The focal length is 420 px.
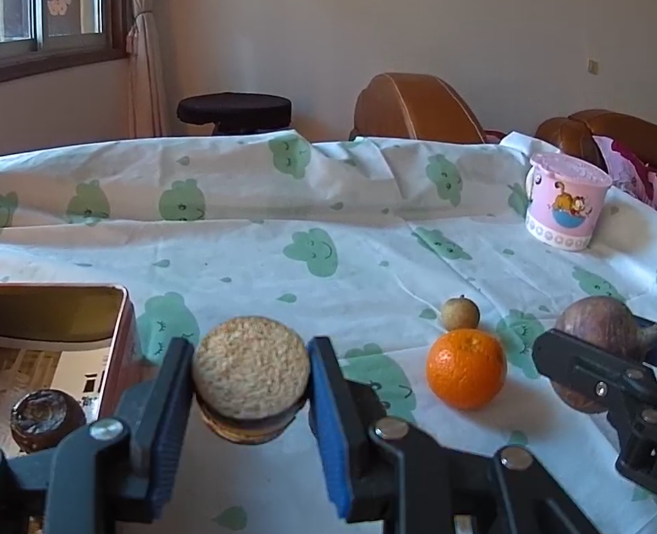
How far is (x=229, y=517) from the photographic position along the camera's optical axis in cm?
14.8

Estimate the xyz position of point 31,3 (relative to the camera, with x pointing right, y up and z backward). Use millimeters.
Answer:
(-1189, 1113, -1166)

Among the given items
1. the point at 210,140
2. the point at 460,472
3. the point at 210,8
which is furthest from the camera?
the point at 210,8

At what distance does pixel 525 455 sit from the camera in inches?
2.90

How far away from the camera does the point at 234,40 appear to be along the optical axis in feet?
7.21

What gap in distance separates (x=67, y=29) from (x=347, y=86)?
1.61 metres

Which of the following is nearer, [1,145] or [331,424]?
[331,424]

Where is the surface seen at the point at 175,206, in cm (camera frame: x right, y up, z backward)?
(-14.2, 5.6, -37.2)

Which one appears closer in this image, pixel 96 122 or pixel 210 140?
pixel 210 140

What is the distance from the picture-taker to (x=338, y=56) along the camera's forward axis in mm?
2268

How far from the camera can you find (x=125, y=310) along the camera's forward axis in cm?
18.6

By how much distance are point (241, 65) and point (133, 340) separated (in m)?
2.46

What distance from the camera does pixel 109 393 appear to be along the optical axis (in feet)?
0.48

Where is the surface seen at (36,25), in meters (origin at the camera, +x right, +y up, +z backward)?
(-1.174, 1.016, -1.224)

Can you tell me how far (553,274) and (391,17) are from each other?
7.558 ft

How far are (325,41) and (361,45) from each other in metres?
0.22

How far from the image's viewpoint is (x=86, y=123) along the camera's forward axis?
1657mm

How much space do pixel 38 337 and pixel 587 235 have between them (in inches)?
20.19

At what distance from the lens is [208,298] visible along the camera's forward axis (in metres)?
0.28

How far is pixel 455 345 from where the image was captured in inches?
8.54

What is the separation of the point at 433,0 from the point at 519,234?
2.29 metres

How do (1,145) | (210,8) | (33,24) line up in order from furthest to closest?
(210,8), (33,24), (1,145)
